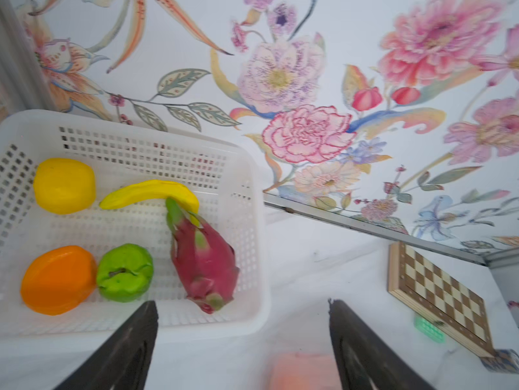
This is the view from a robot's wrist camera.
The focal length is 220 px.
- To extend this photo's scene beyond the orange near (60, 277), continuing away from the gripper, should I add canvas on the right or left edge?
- left
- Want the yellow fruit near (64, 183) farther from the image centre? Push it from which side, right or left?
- right
